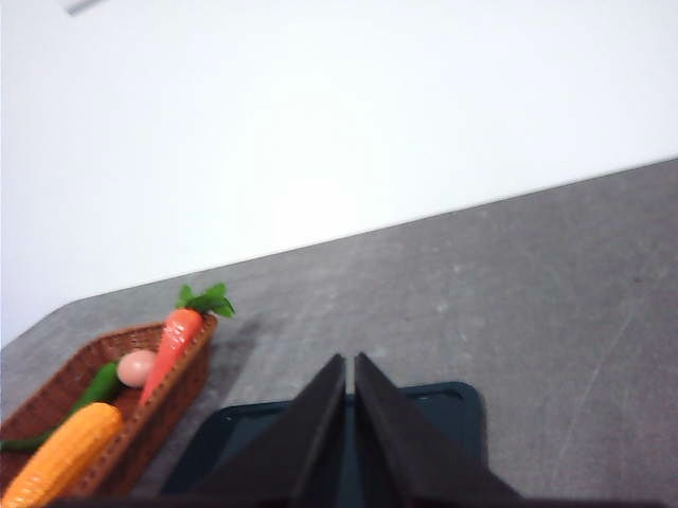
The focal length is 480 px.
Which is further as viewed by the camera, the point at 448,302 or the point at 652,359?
the point at 448,302

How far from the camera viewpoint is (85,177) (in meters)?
0.888

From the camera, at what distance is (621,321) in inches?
16.32

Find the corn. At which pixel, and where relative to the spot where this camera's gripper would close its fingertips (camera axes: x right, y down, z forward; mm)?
[64, 456], offset (-252, 152, 301)

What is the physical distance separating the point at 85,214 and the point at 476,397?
2.750ft

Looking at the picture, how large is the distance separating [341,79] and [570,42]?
0.315 m

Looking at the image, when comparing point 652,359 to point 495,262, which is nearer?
point 652,359

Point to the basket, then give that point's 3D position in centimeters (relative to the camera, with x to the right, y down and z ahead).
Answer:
(160, 406), at (-17.7, 14.6, 45.3)

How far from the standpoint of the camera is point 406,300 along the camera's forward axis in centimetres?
57.0

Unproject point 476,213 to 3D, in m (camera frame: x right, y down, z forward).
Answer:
(0.196, -0.060, 0.730)

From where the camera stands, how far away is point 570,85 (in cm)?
65.6

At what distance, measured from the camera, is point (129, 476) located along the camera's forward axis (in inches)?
16.54

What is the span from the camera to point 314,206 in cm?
81.9

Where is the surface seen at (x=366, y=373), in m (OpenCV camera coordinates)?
(0.004, 0.027, 0.106)

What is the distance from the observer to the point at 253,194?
2.731 feet

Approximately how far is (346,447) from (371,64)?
0.535 meters

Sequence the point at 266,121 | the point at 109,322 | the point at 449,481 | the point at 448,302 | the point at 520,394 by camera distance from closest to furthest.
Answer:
the point at 449,481, the point at 520,394, the point at 448,302, the point at 266,121, the point at 109,322

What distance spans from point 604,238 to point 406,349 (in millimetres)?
266

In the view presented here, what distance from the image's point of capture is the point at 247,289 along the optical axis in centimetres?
76.8
